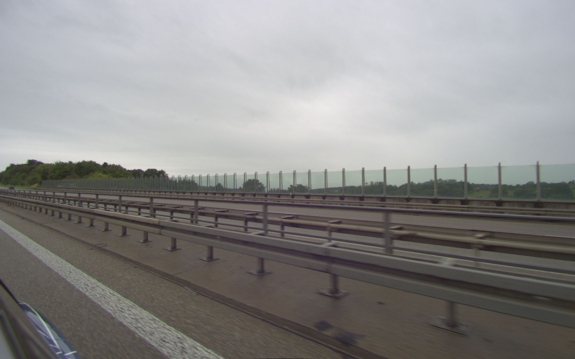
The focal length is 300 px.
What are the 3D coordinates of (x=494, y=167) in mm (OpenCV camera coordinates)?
(14447, -692, 20369)

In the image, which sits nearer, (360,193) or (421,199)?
(421,199)

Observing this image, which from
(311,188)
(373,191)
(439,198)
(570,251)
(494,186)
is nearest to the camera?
(570,251)

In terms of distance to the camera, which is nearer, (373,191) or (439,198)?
(439,198)

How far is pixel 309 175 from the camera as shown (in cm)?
3071

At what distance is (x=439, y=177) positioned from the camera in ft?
74.0

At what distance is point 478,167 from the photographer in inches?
825

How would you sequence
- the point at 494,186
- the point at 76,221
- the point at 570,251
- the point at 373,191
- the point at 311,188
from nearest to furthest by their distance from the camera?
1. the point at 570,251
2. the point at 76,221
3. the point at 494,186
4. the point at 373,191
5. the point at 311,188

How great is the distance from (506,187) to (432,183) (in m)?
4.54

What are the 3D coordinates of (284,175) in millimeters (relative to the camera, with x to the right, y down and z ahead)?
(125, -312, 32981)

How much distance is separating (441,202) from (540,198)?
5.63 m

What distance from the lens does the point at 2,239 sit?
8.22m

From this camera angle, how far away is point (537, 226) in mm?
15170

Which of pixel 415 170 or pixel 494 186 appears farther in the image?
pixel 415 170

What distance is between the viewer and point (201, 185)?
1742 inches

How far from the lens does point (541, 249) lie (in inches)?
158

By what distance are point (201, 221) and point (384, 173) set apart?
1757 cm

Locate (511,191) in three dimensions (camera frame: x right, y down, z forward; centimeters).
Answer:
(1508, 82, 1968)

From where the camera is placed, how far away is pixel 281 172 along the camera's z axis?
33.5 metres

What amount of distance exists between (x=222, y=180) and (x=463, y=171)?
28.4 metres

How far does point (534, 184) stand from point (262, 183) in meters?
24.4

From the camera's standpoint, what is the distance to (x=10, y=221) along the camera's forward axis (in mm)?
12272

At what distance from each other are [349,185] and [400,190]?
4745mm
